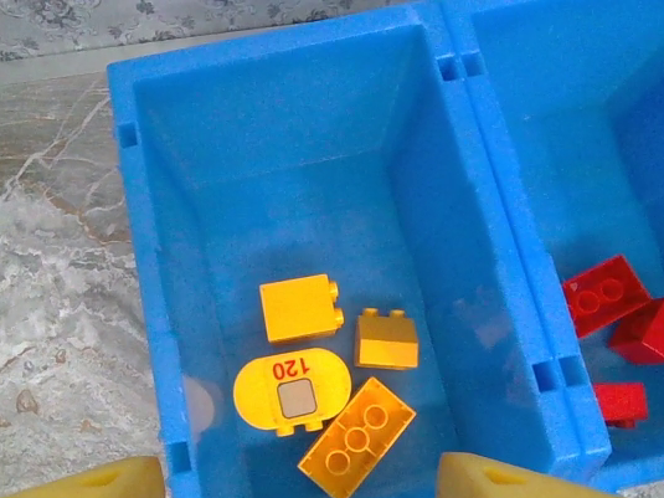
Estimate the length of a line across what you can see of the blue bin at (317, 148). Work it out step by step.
Real span ≈ 15.2 cm
Opposite edges: (147, 330), (524, 254)
Span in pixels = √((524 − 147)² + (330 − 254)²) = 385 px
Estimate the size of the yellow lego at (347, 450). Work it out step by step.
Real span ≈ 6.4 cm
Opposite edges: (319, 486), (393, 394)
Span in pixels = √((393 − 319)² + (486 − 394)²) = 118 px
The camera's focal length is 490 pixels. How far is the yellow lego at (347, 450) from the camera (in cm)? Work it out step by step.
Distance = focal length × real span ÷ span in pixels = 490 × 6.4 ÷ 118 = 26.6 cm
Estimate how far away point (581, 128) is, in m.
0.32
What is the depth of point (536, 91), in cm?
28.6
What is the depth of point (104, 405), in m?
0.30
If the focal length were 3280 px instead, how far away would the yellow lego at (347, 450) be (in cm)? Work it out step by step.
Distance = focal length × real span ÷ span in pixels = 3280 × 6.4 ÷ 118 = 177.9 cm
